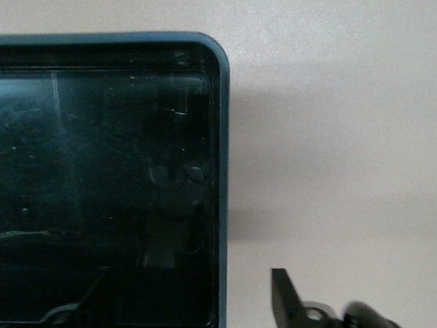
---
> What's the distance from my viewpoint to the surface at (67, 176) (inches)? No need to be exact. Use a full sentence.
The estimated depth of the surface at (67, 176) from the camera is 9in.
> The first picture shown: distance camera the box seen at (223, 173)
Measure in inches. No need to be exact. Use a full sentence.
The camera sees the box seen at (223, 173) at a depth of 5in.
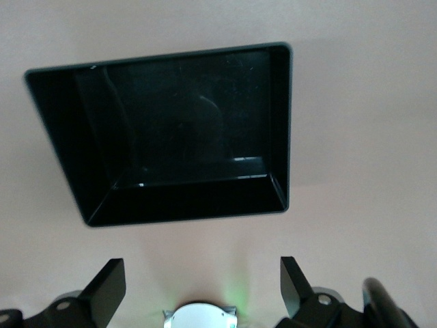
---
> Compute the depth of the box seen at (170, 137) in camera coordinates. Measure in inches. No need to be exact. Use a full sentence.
The range from the camera to the box seen at (170, 137) is 18in.
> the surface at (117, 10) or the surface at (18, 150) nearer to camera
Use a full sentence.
Weighing the surface at (117, 10) against the surface at (18, 150) for camera distance, the nearer is the surface at (117, 10).
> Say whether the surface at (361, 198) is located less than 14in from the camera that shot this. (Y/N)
N
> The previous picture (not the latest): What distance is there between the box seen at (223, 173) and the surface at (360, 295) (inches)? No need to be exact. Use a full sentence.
The 3D distance between the box seen at (223, 173) and the surface at (360, 295) comes to 8in.
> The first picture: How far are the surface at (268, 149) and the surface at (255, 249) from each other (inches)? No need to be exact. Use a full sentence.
The estimated distance from the surface at (255, 249) to the surface at (268, 149) is 3in.
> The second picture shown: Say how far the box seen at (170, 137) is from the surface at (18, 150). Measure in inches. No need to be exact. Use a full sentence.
The 3D distance between the box seen at (170, 137) and the surface at (18, 150) comes to 11in.
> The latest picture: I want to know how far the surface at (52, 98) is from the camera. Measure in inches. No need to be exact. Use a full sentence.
The camera sees the surface at (52, 98) at a depth of 14in.
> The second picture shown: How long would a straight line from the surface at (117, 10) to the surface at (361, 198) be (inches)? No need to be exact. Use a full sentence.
The surface at (117, 10) and the surface at (361, 198) sit about 21in from each other.
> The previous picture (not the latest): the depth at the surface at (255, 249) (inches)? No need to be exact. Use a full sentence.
The distance between the lens and the surface at (255, 249) is 10in.
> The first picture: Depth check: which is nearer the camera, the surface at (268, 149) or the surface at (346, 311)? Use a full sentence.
Out of the surface at (268, 149) and the surface at (346, 311), closest to the camera is the surface at (268, 149).
